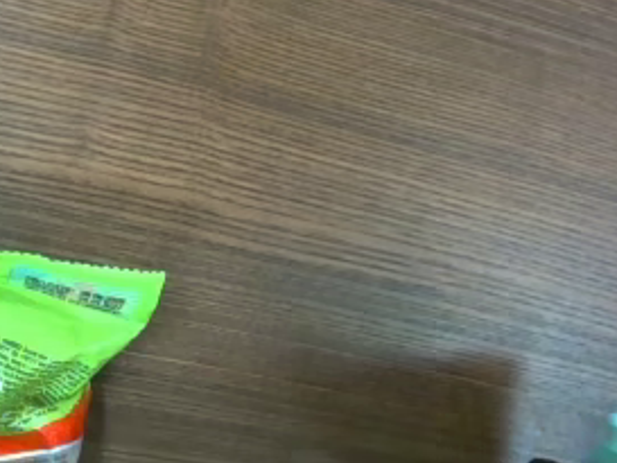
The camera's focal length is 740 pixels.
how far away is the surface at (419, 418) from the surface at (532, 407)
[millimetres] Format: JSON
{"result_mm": 50}

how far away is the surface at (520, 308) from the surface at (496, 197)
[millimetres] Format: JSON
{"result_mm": 46}

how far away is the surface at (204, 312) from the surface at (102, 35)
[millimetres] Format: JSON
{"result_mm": 107}

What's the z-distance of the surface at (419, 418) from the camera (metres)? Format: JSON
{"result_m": 0.303}

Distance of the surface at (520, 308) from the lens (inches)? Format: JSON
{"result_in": 12.6}

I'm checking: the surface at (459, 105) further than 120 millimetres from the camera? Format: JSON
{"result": true}

